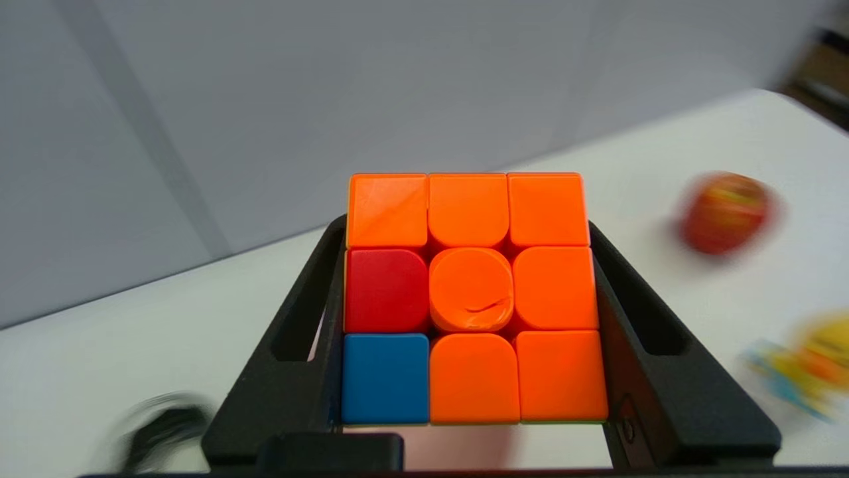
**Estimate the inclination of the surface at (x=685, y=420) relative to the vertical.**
about 70 degrees

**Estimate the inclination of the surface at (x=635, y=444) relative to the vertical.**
about 1 degree

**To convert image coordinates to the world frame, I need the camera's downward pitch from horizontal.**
about 51 degrees

